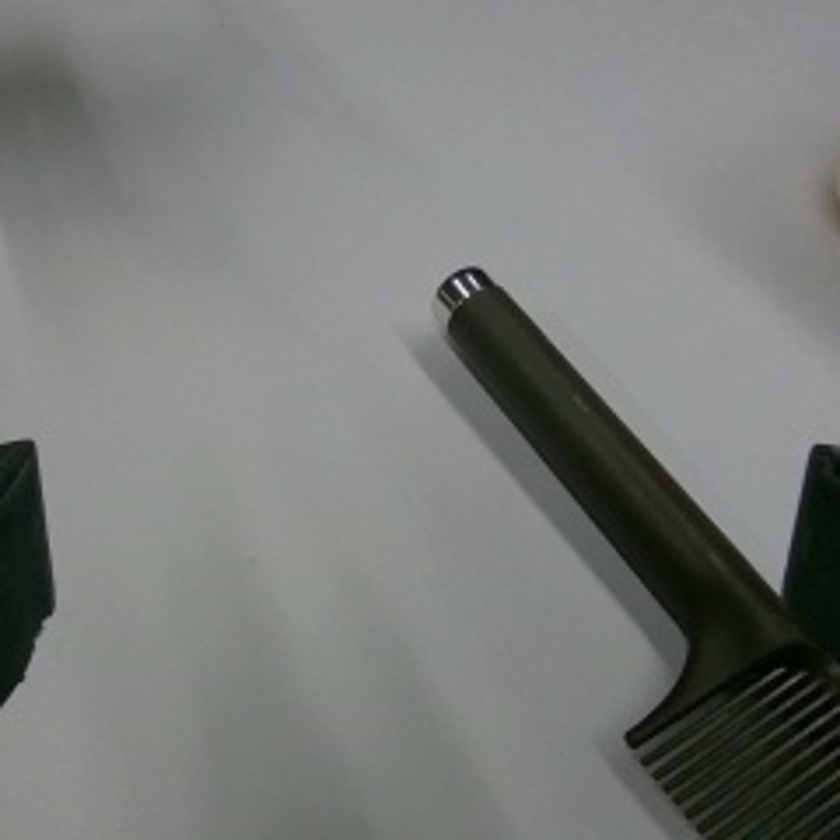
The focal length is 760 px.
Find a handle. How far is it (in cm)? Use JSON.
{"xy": [726, 610], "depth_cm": 15.0}
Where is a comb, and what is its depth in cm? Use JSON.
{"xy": [771, 750], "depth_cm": 13.7}
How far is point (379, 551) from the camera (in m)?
0.17
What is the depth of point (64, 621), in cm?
16.5
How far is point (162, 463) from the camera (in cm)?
19.1
